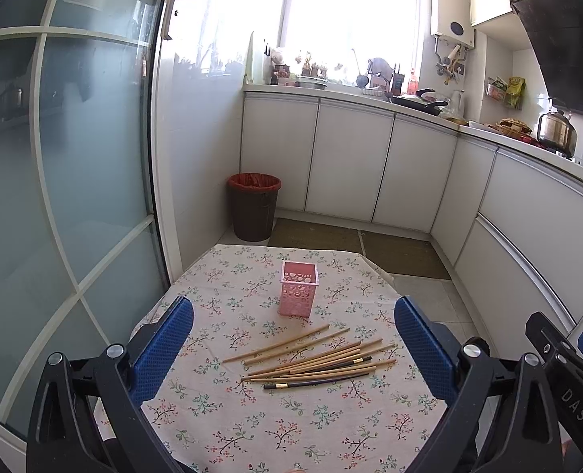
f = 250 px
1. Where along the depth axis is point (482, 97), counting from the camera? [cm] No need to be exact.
107 cm
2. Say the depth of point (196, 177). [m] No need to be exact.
0.87 m
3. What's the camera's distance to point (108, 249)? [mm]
350 mm
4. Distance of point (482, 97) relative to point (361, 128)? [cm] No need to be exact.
97 cm
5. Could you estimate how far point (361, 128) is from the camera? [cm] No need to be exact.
115 cm
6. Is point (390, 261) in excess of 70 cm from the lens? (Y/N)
Y
